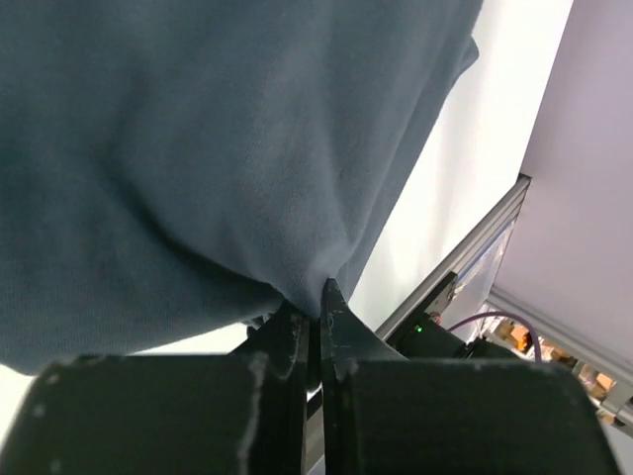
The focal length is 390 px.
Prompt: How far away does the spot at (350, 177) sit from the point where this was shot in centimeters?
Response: 15.8

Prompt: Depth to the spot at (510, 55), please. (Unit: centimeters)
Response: 33.6

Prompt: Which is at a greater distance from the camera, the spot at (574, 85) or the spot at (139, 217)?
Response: spot at (574, 85)

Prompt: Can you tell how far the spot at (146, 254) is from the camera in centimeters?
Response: 12.2

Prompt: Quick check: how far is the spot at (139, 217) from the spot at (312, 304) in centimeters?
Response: 6.1

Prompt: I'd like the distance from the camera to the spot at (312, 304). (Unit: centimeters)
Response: 11.2

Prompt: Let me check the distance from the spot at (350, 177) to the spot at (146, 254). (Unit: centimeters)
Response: 8.2

